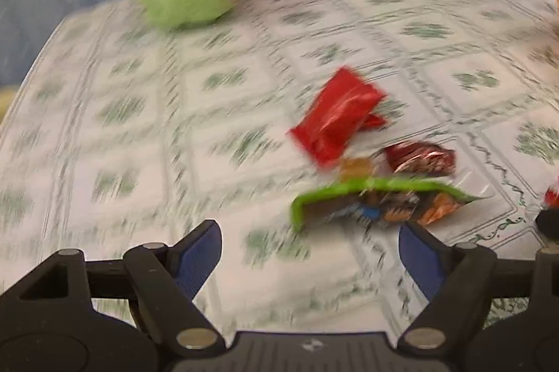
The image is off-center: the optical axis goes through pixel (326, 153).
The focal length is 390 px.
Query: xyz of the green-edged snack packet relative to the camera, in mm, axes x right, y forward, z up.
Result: (29, 199, -34)
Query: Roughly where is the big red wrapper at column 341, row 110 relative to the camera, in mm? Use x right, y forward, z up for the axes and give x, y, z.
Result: (19, 250, 15)
